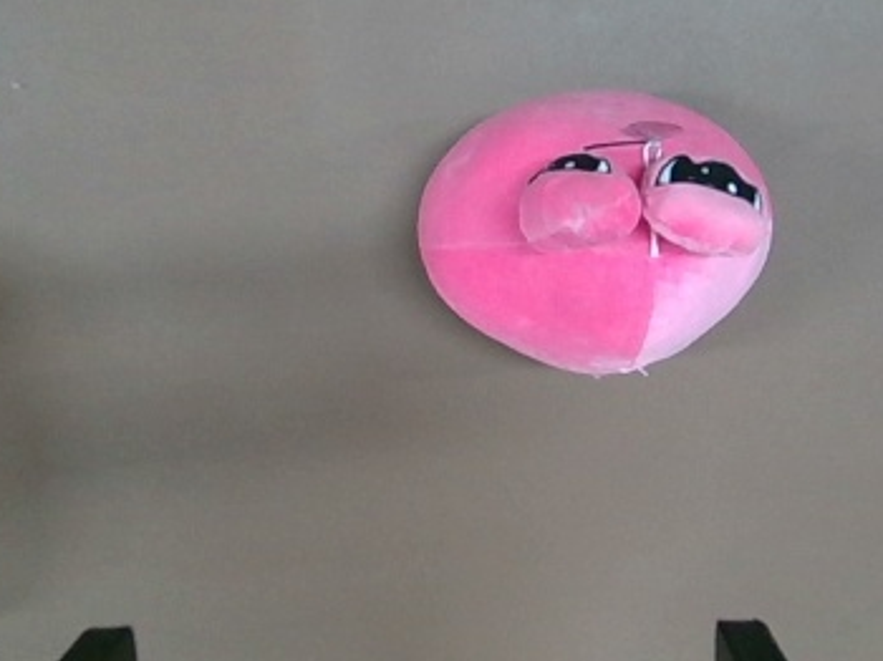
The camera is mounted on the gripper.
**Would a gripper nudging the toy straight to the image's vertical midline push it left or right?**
Left

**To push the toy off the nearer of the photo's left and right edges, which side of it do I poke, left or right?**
Left

